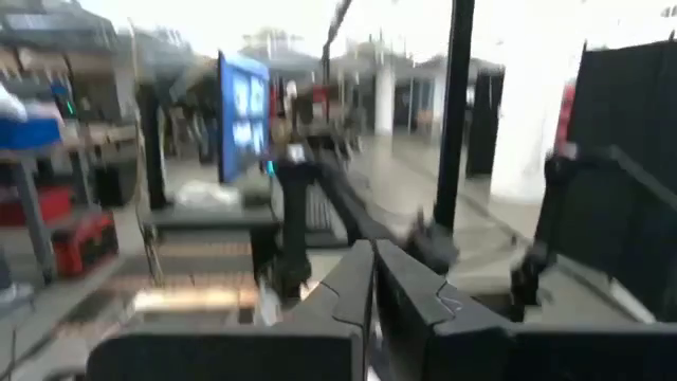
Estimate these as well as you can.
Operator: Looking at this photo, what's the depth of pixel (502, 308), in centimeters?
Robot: Close to 89.0 cm.
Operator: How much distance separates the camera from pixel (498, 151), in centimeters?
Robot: Estimated at 398.0 cm.
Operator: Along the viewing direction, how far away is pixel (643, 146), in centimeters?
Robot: 195.0 cm or so.
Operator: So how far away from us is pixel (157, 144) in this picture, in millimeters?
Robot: Looks like 1105 mm.
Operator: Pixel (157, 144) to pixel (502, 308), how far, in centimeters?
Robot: They're about 114.0 cm apart.
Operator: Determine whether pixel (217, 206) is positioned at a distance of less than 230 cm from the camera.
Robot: Yes.
